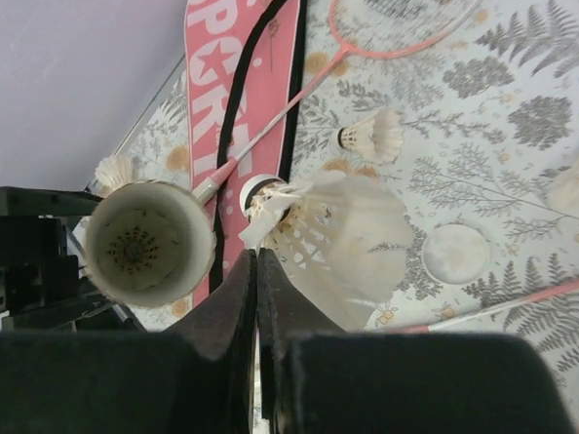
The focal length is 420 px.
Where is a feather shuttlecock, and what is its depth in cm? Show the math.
Location: (369, 138)
Opposite edges: (361, 120), (381, 163)
Apparent span = √((381 − 361)² + (163 − 120)²) = 47 px
Actual span ≈ 5.8 cm
Distance = focal length × actual span ÷ apparent span = 420 × 5.8 ÷ 47 = 51.8 cm
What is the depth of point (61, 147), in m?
0.792
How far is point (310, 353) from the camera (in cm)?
3.4
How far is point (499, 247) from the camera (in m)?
0.424
